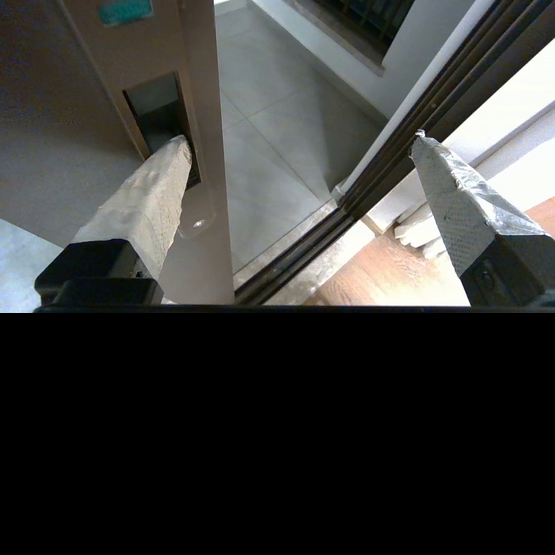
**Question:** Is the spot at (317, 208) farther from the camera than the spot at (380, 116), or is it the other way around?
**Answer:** the spot at (380, 116)

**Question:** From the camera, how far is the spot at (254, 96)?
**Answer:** 1.60 meters

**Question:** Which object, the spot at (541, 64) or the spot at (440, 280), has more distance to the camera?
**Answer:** the spot at (440, 280)

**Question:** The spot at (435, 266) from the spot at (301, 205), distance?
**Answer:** 0.60 meters

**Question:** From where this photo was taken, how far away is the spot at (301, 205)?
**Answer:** 1.29 meters

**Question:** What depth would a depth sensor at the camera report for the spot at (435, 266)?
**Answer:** 1.15 meters

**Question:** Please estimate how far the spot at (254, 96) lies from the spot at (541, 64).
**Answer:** 1.25 meters

